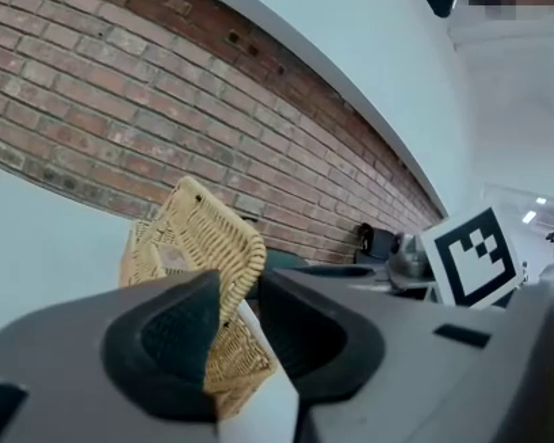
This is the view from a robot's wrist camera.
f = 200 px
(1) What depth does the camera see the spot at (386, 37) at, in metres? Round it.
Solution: 0.60 m
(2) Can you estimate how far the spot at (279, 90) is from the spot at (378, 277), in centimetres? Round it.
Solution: 62 cm
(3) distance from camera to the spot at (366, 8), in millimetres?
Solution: 494 mm
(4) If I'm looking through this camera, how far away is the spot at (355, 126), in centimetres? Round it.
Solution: 82 cm
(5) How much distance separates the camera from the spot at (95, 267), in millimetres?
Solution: 280 mm
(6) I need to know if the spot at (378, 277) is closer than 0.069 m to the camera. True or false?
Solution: false
